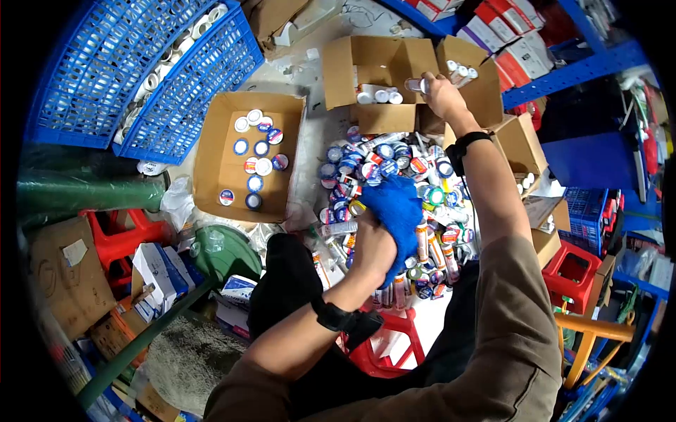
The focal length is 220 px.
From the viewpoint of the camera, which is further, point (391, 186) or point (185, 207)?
point (185, 207)

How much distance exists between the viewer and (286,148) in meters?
0.845

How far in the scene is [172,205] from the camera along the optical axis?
2.453 feet

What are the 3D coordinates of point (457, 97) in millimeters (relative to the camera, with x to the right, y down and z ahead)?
(228, -235, 374)

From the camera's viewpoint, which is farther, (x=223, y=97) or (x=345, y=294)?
(x=223, y=97)

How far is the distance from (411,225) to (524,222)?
0.571 feet

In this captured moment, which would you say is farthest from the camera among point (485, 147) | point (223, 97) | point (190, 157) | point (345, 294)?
point (190, 157)

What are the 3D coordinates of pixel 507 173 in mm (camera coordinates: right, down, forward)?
(245, -54, 268)

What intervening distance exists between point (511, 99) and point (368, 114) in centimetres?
78.9

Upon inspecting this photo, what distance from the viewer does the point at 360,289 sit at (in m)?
0.275

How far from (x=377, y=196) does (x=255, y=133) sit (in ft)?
2.483

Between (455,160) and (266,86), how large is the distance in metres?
0.858

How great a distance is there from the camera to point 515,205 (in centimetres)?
25.0

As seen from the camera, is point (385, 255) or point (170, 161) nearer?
point (385, 255)

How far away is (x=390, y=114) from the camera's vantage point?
653 mm

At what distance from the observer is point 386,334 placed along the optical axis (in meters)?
1.000

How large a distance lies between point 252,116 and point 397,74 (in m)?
0.654

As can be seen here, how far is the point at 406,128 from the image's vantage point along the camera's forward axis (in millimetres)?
704

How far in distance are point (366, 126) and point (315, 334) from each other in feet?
2.038

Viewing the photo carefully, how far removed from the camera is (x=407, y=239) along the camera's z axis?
0.931 ft

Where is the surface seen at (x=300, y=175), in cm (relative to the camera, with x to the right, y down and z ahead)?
(-19.9, -13.3, 86.1)

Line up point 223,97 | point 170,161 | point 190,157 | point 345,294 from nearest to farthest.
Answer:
point 345,294
point 223,97
point 170,161
point 190,157

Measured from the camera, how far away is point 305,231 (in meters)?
0.893
